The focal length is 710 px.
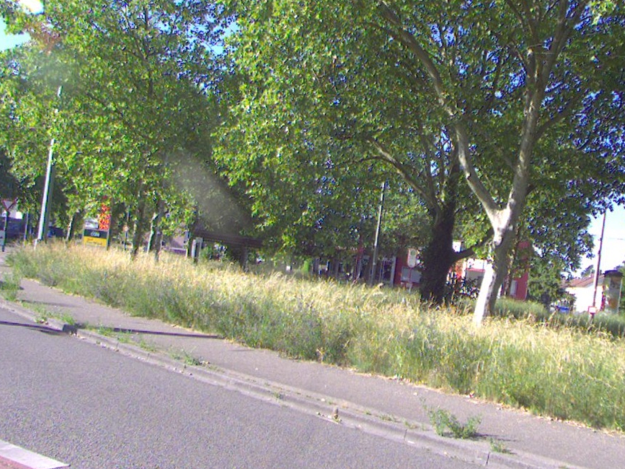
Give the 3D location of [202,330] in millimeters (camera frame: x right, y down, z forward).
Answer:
(-2124, 1840, 14088)

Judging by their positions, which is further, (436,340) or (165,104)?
(165,104)

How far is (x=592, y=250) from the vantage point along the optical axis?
5450 centimetres

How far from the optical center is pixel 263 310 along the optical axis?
1372 cm

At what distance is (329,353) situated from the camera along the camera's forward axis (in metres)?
11.4

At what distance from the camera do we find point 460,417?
821cm

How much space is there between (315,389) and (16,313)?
8906mm

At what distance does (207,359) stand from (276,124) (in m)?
7.78

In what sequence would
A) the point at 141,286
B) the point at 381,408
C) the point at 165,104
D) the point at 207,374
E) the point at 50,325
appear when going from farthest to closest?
the point at 165,104, the point at 141,286, the point at 50,325, the point at 207,374, the point at 381,408

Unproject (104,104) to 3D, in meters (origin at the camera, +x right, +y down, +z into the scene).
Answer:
(-6.74, -4.07, 24.23)

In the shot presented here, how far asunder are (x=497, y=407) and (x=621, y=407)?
156cm

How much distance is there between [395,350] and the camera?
10945mm

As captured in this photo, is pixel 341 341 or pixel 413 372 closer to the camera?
pixel 413 372

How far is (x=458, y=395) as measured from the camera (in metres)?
9.63

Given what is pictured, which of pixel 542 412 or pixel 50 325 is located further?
pixel 50 325

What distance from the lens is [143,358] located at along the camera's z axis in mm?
11047

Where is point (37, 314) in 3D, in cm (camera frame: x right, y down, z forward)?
(-548, 156, 1460)

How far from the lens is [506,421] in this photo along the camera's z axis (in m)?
8.23

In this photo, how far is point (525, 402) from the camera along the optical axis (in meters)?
9.09

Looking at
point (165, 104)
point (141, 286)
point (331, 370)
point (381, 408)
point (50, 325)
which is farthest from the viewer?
point (165, 104)

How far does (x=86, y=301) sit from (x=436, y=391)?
10609mm

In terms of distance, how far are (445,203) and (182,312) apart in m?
18.6

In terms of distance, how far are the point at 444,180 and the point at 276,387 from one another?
25.8 m
